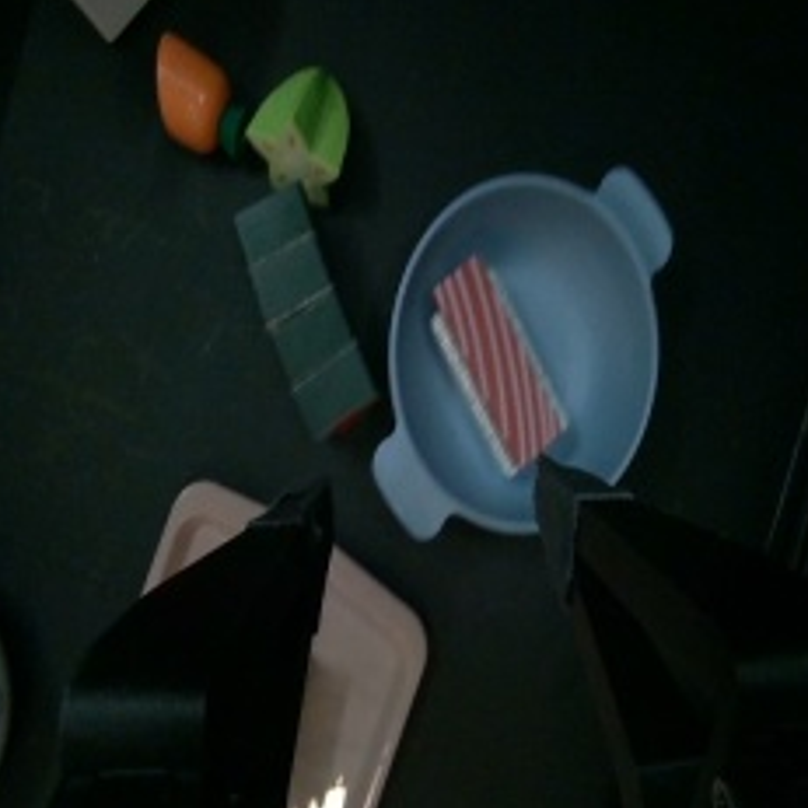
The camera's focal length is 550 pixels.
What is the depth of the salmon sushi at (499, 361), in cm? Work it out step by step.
Real size ≈ 3.5 cm
Edge pixels: (459, 382), (528, 347)
Size in the image = √((528 - 459)² + (382 - 347)²) = 77 px
Distance from the camera = focal length × real size / size in the image = 550 × 3.5 / 77 = 25.0 cm
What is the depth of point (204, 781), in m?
0.070
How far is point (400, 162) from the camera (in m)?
0.298
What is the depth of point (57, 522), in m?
0.304
